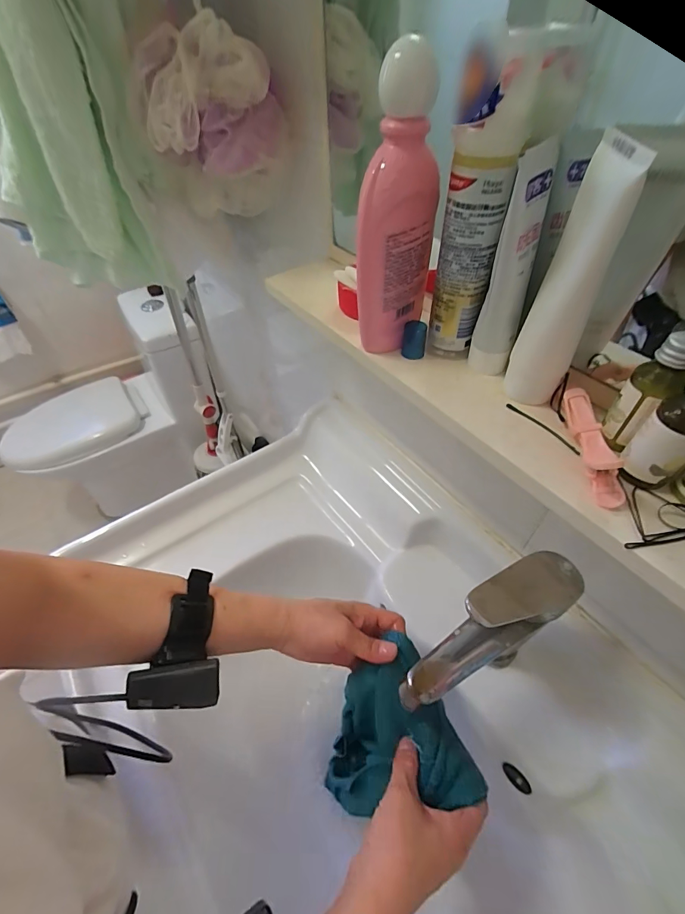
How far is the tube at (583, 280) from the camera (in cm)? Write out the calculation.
Edge pixels: (631, 137), (522, 403)
True span ≈ 17.9 cm
Span in the image = √((631 - 522)² + (403 - 137)²) = 287 px
Focal length ≈ 390 px
Depth = focal length × true span / span in the image = 390 × 17.9 / 287 = 24.3 cm
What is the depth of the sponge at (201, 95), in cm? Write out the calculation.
Edge pixels: (194, 0), (270, 204)
True span ≈ 22.5 cm
Span in the image = √((270 - 194)² + (204 - 0)²) = 218 px
Depth = focal length × true span / span in the image = 390 × 22.5 / 218 = 40.3 cm
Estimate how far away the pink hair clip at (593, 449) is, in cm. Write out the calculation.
Edge pixels: (572, 388), (619, 509)
True span ≈ 8.1 cm
Span in the image = √((619 - 572)² + (509 - 388)²) = 130 px
Depth = focal length × true span / span in the image = 390 × 8.1 / 130 = 24.3 cm
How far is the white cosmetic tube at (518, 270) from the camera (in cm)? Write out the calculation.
Edge pixels: (547, 139), (485, 375)
True span ≈ 16.4 cm
Span in the image = √((547 - 485)² + (375 - 139)²) = 244 px
Depth = focal length × true span / span in the image = 390 × 16.4 / 244 = 26.2 cm
